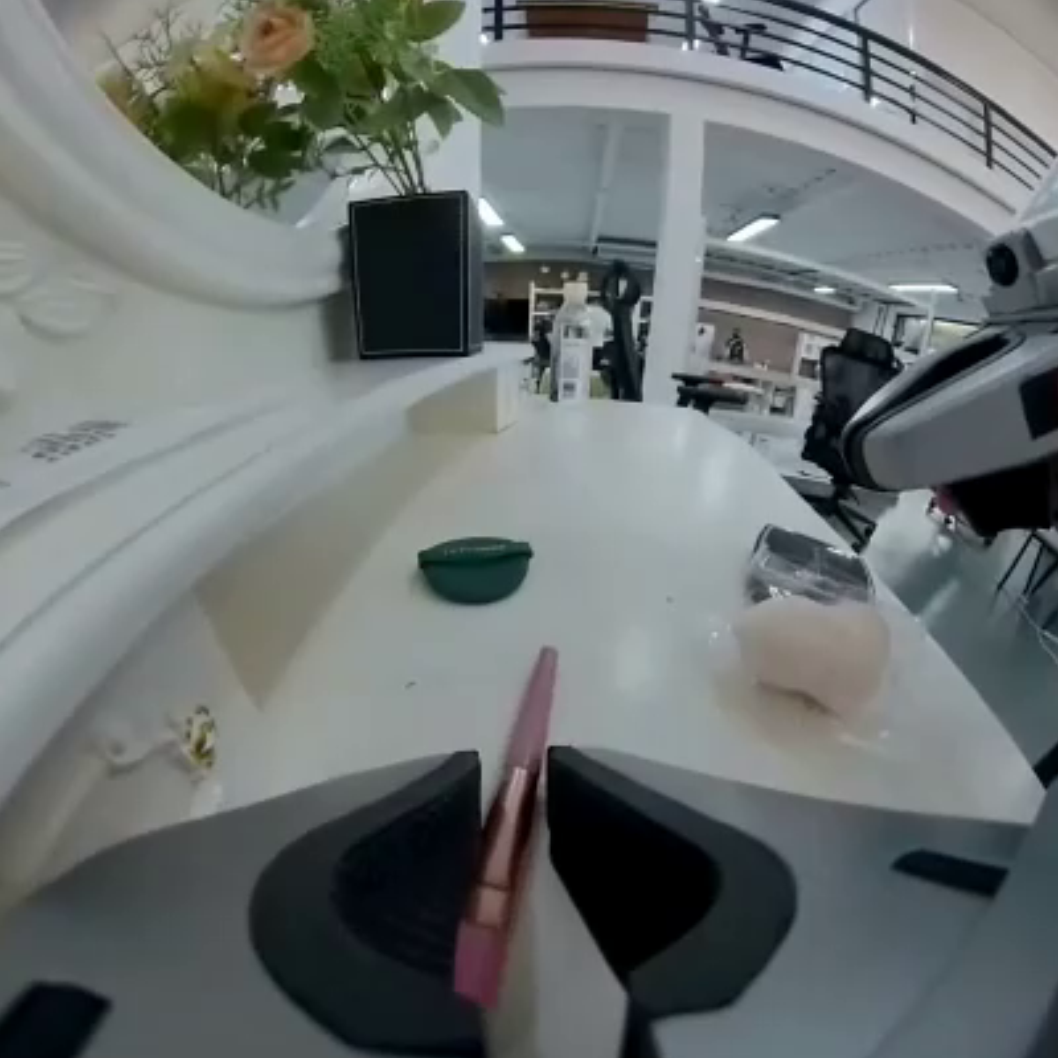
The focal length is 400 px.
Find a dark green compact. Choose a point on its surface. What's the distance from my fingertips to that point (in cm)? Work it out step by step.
Where the fingertips would meet: at (528, 748), depth ≈ 11.0 cm
Dark green compact: at (480, 564), depth ≈ 19.0 cm
Forward = object depth - fingertip depth = 19.0 - 11.0 = 8.0 cm
Right of the fingertips ≈ -1.8 cm
Down from the fingertips ≈ -5.3 cm
Total distance = √(forward² + right² + down²) = √(8.0² + (-1.8)² + (-5.3)²) = 9.8 cm
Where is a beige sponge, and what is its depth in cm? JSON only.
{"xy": [815, 651], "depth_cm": 12.0}
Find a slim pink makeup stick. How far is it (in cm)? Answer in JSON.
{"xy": [514, 792], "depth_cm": 10.6}
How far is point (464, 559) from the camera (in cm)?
19.1
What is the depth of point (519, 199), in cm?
327.4
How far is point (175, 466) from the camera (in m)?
0.069
